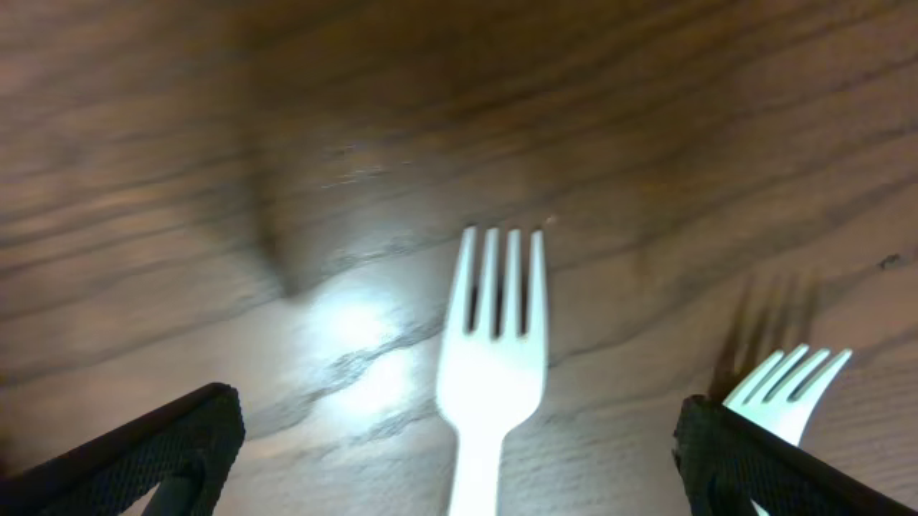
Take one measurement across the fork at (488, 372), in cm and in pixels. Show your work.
Real size ≈ 2.8 cm
Edges: (439, 369), (543, 376)
Apparent size = √((543 − 439)² + (376 − 369)²) = 104 px
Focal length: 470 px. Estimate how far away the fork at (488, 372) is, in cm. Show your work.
Distance from the camera = focal length × real size ÷ apparent size = 470 × 2.8 ÷ 104 = 12.7 cm
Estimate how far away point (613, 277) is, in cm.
11.4
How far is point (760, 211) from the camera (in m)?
0.11
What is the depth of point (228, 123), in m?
0.10
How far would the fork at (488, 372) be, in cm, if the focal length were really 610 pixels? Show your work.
Distance from the camera = focal length × real size ÷ apparent size = 610 × 2.8 ÷ 104 = 16.4 cm
